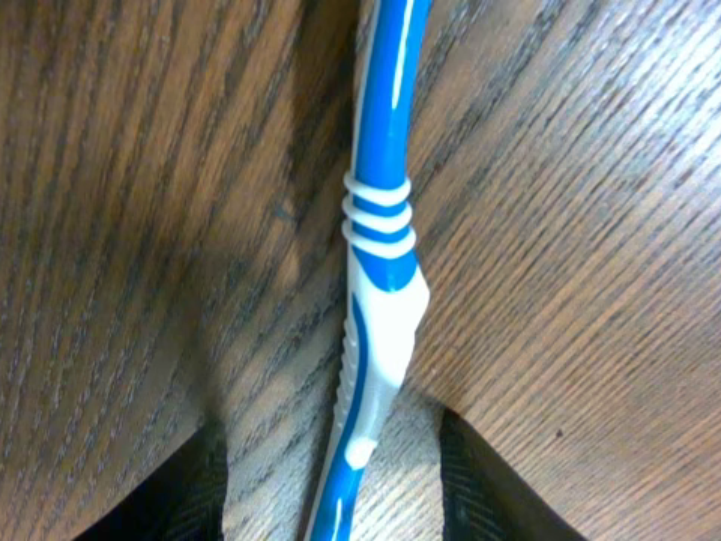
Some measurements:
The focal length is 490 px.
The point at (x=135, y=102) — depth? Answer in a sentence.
The camera is separated from the point at (x=135, y=102) by 0.060 meters.
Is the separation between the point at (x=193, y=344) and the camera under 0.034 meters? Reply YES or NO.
NO
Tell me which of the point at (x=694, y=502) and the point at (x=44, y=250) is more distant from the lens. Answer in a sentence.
Of the point at (x=694, y=502) and the point at (x=44, y=250), the more distant from the viewpoint is the point at (x=694, y=502).
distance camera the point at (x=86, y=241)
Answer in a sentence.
In camera coordinates, the point at (x=86, y=241) has a depth of 0.070 meters.
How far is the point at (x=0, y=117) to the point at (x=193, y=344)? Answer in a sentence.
The real-world distance between the point at (x=0, y=117) and the point at (x=193, y=344) is approximately 0.044 meters.
